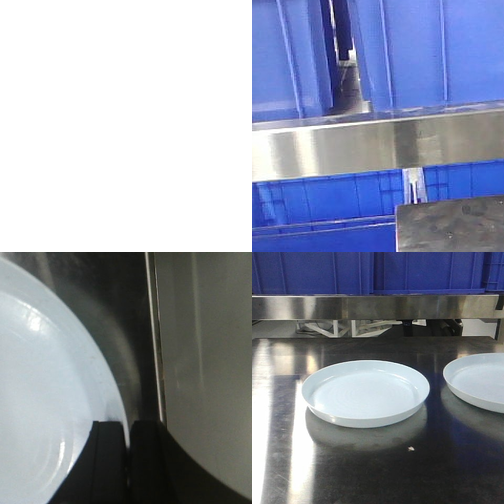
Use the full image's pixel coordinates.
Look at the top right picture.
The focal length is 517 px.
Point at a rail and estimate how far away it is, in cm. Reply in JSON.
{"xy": [382, 147], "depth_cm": 57.4}
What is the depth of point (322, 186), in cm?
144.3
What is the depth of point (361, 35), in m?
0.58
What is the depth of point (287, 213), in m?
1.49
